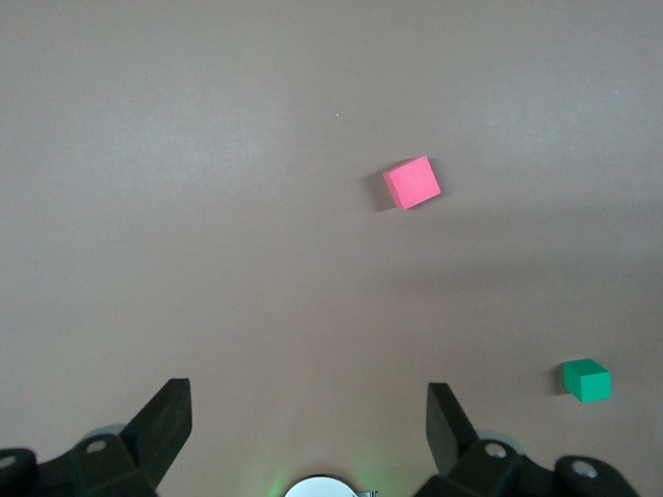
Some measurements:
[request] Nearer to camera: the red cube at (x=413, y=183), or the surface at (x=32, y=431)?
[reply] The red cube at (x=413, y=183) is closer to the camera.
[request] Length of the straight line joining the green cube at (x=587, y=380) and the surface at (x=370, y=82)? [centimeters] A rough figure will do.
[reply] It comes to 60cm.
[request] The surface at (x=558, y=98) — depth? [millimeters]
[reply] Its depth is about 618mm.
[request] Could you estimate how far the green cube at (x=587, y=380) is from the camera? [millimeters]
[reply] Looks like 656mm.
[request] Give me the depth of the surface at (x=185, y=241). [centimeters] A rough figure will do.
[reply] It's 65cm away.
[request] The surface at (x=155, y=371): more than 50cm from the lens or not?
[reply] Yes.
